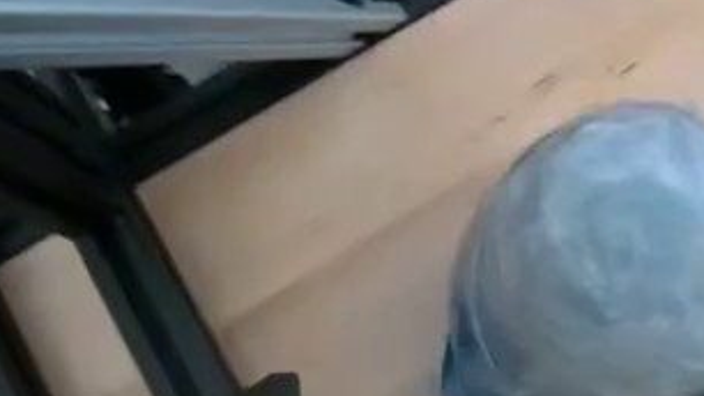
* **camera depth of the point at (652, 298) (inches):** 4.1
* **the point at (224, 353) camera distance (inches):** 9.4
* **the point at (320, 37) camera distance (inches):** 10.0
